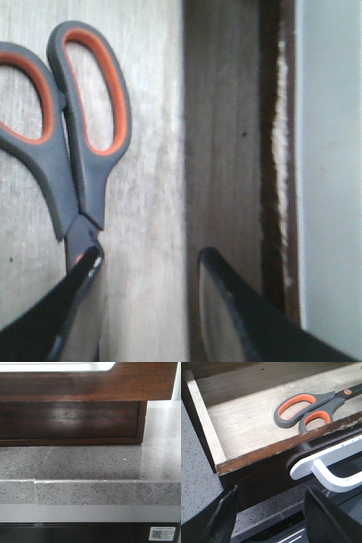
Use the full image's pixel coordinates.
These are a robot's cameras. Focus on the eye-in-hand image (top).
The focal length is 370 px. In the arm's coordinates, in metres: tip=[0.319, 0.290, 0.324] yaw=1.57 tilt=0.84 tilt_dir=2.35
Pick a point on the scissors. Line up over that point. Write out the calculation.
Scissors: pixel (57, 128)
Going straight down, the gripper lands at: (54, 266)
Gap right in the picture ≈ -0.007 m
Gap up in the picture ≈ 0.066 m
Picture right, in the arm's axes = (cos(yaw), sin(yaw)) = (cos(1.57), sin(1.57)) = (0.001, 1.000)
Picture up, in the arm's axes = (-sin(yaw), cos(yaw)) = (-1.000, 0.001)
Move = gap right × picture right + gap up × picture up = -0.007 × (0.001, 1.000) + 0.066 × (-1.000, 0.001) = (-0.066, -0.007) m
Goal = tip + move = (0.319, 0.290) + (-0.066, -0.007) = (0.253, 0.283) m
Distance to move = √((-0.066)² + (-0.007)²) = 0.066 m
Lined up to begin with (within 0.02 m)? 0.066 ≥ 0.02, so no
